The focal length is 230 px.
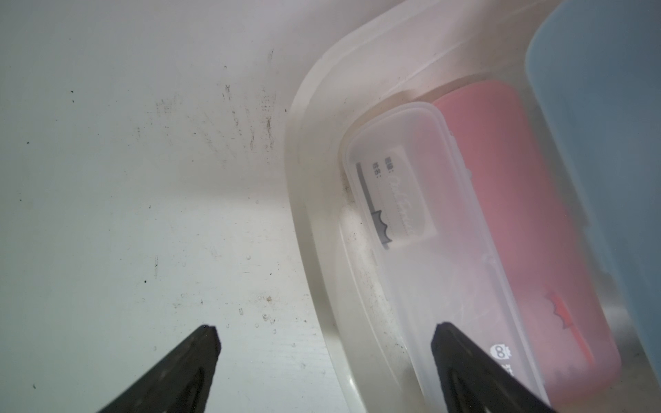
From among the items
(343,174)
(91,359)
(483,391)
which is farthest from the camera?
(91,359)

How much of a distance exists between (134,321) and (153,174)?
0.422ft

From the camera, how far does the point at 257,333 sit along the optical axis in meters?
0.20

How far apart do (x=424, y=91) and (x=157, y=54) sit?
0.792ft

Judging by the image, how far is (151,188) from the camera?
21.3cm

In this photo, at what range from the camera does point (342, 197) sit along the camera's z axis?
195 millimetres

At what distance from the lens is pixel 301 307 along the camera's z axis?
19.7 centimetres

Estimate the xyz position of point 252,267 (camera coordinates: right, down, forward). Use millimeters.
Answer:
(-66, 52, 202)

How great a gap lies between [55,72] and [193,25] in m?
0.15

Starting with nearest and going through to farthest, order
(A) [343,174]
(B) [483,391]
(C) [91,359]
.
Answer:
(B) [483,391]
(A) [343,174]
(C) [91,359]

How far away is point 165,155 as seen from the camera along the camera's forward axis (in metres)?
0.21

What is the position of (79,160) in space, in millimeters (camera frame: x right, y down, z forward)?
(-239, -39, 222)

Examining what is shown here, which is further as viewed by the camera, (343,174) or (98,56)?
(98,56)

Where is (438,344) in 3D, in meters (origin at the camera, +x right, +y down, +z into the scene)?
(0.044, 0.052, 0.092)

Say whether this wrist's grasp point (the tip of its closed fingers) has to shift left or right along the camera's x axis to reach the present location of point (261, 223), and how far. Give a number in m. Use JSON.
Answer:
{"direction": "left", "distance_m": 0.058}

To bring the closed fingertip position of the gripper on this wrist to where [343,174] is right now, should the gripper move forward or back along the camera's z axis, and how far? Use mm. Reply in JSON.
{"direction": "forward", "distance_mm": 99}

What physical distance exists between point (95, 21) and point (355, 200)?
0.30 metres

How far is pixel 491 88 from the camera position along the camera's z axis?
0.17m

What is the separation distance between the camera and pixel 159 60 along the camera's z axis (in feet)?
0.71

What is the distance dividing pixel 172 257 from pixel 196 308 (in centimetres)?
4.8

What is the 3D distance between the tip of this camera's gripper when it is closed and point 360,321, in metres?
0.11

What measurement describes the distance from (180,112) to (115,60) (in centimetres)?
8.4

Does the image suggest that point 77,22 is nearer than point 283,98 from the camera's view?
No

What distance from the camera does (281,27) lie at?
20.4cm

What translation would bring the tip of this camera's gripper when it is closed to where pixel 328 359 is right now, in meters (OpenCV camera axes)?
(0.001, 0.072, 0.100)

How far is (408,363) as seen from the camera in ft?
0.62
